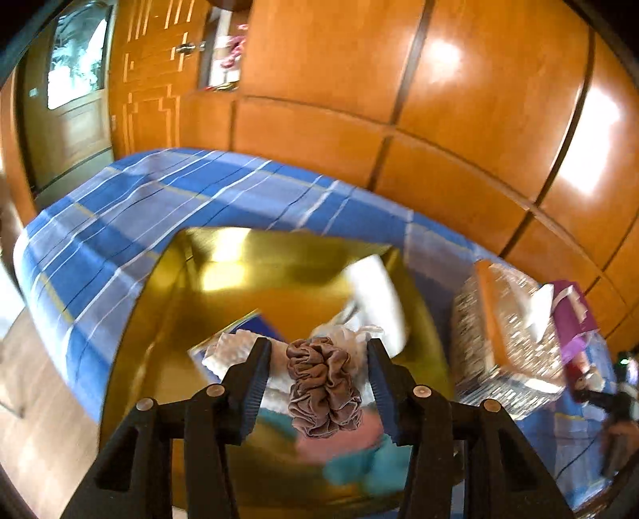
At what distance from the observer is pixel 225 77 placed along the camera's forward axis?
0.689 m

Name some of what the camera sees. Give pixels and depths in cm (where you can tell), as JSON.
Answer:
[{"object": "taupe scrunchie", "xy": [323, 388], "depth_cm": 10.5}, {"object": "bed", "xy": [99, 223]}, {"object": "white knit cloth", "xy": [233, 349]}, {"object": "gold box", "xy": [159, 295], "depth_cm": 22.0}]

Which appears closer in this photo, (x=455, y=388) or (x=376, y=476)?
(x=376, y=476)

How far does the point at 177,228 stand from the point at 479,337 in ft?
1.368

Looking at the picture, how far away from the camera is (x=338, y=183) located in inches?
20.06

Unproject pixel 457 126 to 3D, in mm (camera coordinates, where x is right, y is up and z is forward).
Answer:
(282, 307, 363)

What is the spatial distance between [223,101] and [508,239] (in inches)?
31.76

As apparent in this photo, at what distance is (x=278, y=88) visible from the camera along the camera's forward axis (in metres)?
0.432

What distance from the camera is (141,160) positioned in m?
0.486

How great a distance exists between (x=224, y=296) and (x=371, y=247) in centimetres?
18.6

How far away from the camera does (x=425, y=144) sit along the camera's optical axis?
41.7 cm

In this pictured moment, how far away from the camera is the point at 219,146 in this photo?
581 mm

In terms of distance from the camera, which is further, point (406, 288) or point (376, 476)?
point (406, 288)

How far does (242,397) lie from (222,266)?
0.247m

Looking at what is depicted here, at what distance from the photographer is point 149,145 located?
41.01 inches

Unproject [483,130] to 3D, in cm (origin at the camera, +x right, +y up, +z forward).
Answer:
(33.6, 30.2, 34.3)

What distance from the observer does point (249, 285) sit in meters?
0.281

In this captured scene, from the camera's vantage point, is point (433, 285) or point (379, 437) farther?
point (433, 285)
